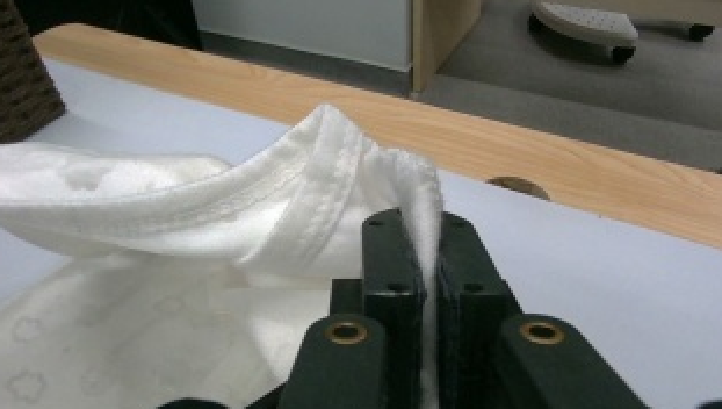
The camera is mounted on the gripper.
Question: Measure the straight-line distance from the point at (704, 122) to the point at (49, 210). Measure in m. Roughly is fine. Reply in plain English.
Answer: Just about 1.58 m.

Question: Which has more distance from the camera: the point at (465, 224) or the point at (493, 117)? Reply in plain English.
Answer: The point at (493, 117), it's more distant.

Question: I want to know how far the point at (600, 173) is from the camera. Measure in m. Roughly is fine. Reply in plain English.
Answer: Roughly 0.34 m from the viewpoint.

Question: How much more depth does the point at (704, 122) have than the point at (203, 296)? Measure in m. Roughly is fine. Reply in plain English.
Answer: Depth difference is 1.09 m.

